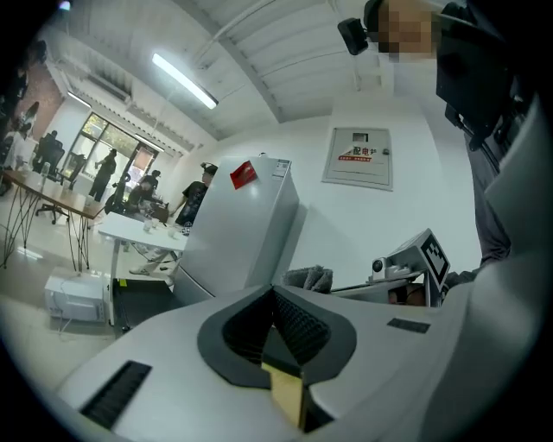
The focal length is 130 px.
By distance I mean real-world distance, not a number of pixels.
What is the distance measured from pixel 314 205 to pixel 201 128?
115.15 inches

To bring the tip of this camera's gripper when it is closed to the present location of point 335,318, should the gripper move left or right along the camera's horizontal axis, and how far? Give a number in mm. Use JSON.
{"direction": "right", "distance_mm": 24}

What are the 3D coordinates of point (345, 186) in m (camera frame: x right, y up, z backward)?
(0.476, 0.225, -0.807)

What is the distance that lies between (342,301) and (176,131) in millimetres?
4614

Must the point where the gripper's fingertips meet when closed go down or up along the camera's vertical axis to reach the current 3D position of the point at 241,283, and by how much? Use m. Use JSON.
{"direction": "down", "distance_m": 0.268}

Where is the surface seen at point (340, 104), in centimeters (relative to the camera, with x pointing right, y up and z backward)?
(68.7, 119.6, -101.0)

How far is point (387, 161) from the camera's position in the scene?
2.258ft

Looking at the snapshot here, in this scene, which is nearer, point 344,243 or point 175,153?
point 344,243

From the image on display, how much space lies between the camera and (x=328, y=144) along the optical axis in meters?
0.949

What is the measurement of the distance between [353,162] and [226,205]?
2.993ft

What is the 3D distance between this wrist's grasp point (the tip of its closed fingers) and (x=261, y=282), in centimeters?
85.5

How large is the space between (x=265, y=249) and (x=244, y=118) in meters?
2.431

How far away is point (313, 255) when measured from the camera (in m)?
0.788

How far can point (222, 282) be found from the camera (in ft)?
2.058

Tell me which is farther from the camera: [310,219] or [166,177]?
[166,177]

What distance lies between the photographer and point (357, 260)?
2.153 feet

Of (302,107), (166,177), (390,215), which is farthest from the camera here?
(166,177)

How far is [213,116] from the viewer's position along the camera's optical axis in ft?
6.824

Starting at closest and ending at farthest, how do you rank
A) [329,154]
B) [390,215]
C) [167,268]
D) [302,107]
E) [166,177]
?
[390,215], [329,154], [302,107], [167,268], [166,177]

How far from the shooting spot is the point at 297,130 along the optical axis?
4.964 ft

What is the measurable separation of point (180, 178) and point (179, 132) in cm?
133.0

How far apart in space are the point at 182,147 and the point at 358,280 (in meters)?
4.895

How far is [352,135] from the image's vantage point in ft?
2.831

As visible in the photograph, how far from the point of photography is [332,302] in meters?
0.070

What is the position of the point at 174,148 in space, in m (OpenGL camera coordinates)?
(-3.336, 2.380, -3.390)

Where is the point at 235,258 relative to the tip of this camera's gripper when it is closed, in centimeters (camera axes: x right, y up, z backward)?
(-21.1, -15.0, -52.7)

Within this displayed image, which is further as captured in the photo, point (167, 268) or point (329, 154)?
point (167, 268)
